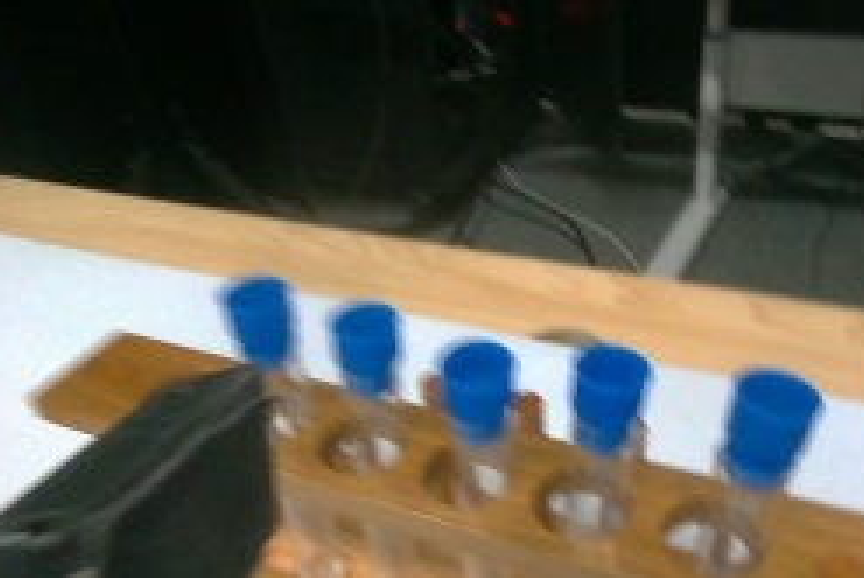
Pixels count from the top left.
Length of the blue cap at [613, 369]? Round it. Lengthwise, the blue cap at [613, 369] comes in at around 2 cm.
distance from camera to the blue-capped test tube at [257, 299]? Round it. The distance between the lens and the blue-capped test tube at [257, 299] is 18 cm.
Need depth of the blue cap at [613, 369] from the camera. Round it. In this image, the depth of the blue cap at [613, 369] is roughly 16 cm.
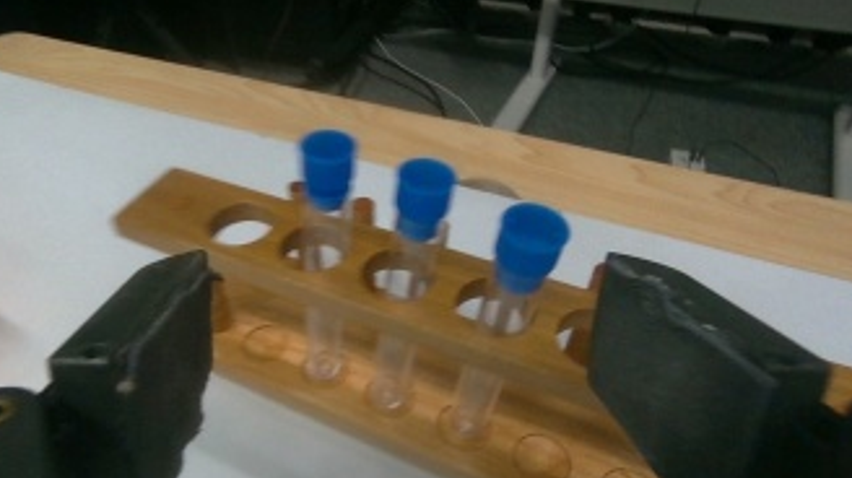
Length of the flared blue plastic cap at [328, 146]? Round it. Lengthwise, the flared blue plastic cap at [328, 146] comes in at around 2 cm.
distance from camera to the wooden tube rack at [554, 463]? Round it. The distance between the lens and the wooden tube rack at [554, 463] is 20 cm.
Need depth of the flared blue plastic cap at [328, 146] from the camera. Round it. In this image, the depth of the flared blue plastic cap at [328, 146] is roughly 16 cm.
